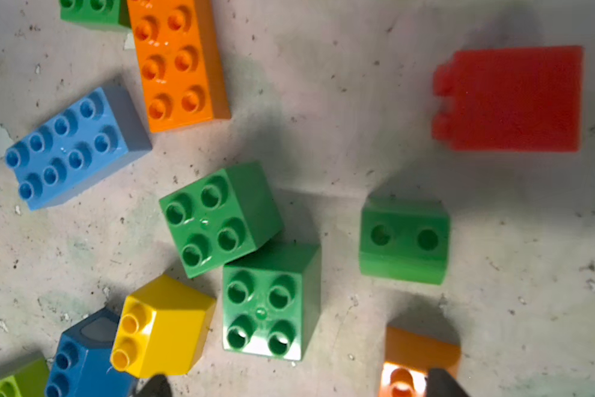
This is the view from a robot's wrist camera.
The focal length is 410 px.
Would a rule saying the gripper must be to the left of the red brick @ column 508, row 100, in the camera's view, be satisfied?
Yes.
If the gripper visits the red brick @ column 508, row 100 and then comes home, is the homeward part of the trip rightward as seen from the wrist camera?
No.
